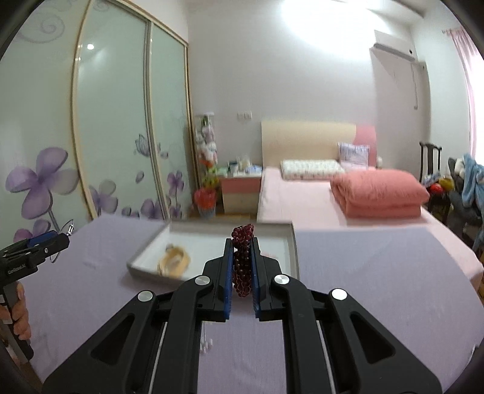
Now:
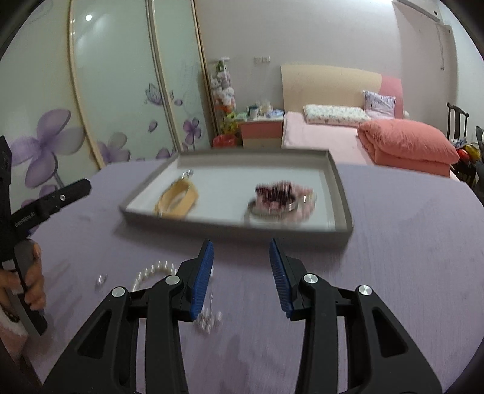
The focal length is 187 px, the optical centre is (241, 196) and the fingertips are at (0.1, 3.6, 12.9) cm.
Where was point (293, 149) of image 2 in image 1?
[264, 223]
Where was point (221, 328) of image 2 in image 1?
[213, 349]
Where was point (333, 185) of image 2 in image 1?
[292, 253]
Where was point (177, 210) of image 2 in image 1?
[175, 271]
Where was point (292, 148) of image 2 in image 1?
[263, 222]
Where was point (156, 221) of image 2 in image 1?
[158, 278]
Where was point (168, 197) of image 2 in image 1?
[166, 259]
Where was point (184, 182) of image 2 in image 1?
[179, 249]
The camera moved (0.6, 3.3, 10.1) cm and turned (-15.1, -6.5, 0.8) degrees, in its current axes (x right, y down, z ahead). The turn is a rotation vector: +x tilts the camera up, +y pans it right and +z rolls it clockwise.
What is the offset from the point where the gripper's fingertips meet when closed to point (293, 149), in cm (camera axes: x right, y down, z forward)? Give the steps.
In image 1: (264, 223)
Lens distortion: too large to triangulate
Depth by eye ≈ 34.1 cm
Right of the camera ≈ 9.8 cm
Down from the camera ≈ -9.0 cm
Offset = (right, down, depth) - fingertips = (9.8, -9.0, 34.1) - (0.1, 3.6, 12.9) = (9.7, -12.6, 21.2) cm
Between the fingers? no
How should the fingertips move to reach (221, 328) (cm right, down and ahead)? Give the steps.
In image 1: (213, 349)
Lens distortion: too large to triangulate
Depth by eye ≈ 13.6 cm
Right of the camera ≈ -1.8 cm
Down from the camera ≈ 11.7 cm
Offset = (right, down, depth) - fingertips = (-1.8, 11.7, 13.6) - (0.1, 3.6, 12.9) = (-1.9, 8.1, 0.7) cm
Between the fingers? no
